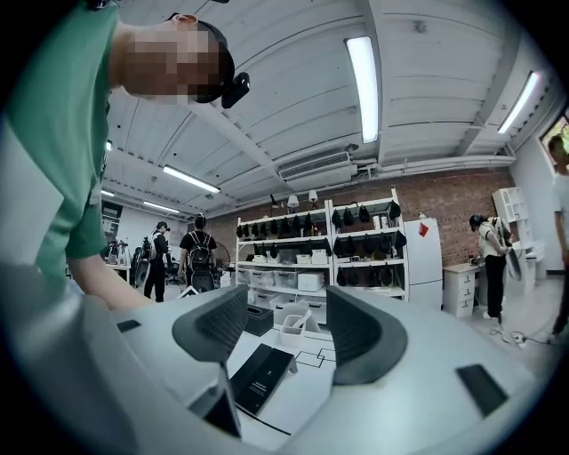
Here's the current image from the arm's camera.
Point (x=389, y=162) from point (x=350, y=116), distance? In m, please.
Roughly 1.597 m.
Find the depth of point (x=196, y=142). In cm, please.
It's roughly 192.8 cm from the lens.
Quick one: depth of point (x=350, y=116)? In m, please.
It's 1.532 m away.
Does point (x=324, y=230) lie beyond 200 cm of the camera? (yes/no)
Yes.
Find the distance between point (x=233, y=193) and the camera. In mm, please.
I'd estimate 3932 mm.
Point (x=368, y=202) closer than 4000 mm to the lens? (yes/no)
Yes.
